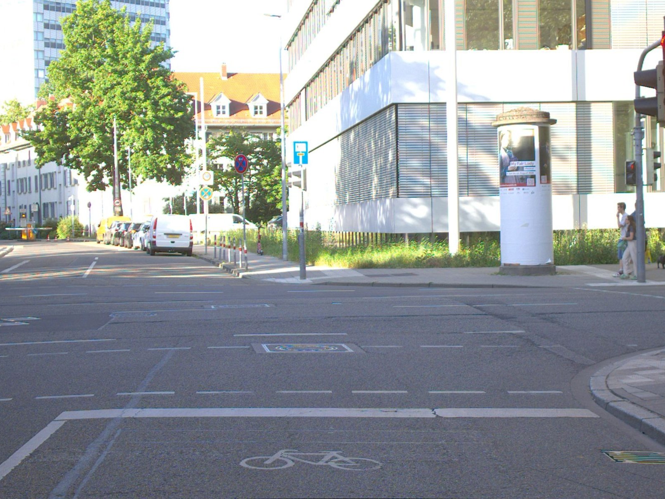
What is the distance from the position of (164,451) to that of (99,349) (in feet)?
25.7

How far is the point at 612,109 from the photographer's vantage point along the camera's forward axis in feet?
156

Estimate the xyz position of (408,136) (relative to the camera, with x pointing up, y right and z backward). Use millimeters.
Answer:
(3725, 2536, -47327)

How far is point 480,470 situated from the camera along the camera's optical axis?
9.09 m

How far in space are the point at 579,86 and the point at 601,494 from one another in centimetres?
4026

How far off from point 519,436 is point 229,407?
101 inches

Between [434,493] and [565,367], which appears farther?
[565,367]

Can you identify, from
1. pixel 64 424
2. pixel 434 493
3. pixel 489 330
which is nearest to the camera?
pixel 434 493

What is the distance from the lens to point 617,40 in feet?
157

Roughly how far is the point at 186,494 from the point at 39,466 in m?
1.52

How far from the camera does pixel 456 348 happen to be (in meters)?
16.8

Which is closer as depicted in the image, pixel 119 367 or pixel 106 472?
pixel 106 472

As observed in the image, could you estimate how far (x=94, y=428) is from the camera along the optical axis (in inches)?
420

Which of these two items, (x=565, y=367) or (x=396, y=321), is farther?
(x=396, y=321)

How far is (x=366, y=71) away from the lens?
59.3 meters

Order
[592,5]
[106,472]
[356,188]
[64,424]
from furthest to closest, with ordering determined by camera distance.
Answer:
[356,188], [592,5], [64,424], [106,472]

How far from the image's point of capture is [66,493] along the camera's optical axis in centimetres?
814

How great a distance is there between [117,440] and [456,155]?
37.7m

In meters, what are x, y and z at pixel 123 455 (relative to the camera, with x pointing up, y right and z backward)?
(-1.36, -1.39, -9.47)

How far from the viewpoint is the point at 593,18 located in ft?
162

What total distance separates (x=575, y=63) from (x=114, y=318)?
28.3 metres

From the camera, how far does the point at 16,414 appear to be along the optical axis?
466 inches

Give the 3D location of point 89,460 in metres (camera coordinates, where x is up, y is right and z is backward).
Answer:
(-1.36, -1.58, -9.27)
